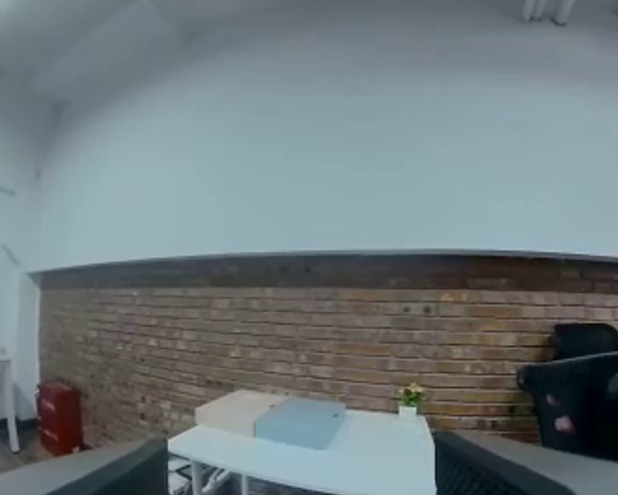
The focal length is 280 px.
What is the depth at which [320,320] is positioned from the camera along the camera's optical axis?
122.0cm

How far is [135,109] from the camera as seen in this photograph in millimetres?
1777

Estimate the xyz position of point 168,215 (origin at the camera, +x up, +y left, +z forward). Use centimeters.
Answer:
(18.6, 73.9, 142.9)

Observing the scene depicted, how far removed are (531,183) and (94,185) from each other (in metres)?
2.503

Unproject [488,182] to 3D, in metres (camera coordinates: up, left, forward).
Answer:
(0.283, -0.711, 1.034)

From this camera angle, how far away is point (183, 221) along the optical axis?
4.556 feet

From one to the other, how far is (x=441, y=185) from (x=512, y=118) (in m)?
0.491

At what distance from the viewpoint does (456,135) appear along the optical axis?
1.117 m

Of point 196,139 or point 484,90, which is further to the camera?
point 196,139

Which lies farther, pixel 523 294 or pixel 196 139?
pixel 196 139

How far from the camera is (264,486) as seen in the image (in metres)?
1.074

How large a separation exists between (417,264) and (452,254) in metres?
0.159

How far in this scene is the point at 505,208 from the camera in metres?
0.992

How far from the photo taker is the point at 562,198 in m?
0.933

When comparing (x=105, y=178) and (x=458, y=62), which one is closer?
(x=458, y=62)

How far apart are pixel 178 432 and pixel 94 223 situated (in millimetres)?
1438

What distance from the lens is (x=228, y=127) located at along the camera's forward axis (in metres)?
1.452

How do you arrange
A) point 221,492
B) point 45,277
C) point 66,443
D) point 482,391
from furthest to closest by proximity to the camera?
point 45,277
point 66,443
point 221,492
point 482,391

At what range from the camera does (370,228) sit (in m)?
1.115

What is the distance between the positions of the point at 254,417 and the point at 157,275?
110.0 cm

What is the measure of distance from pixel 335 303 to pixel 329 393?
402 mm

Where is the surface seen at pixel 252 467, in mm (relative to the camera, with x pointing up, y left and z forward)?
(-557, 147, 575)

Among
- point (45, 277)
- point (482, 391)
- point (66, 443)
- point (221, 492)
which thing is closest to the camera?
point (482, 391)
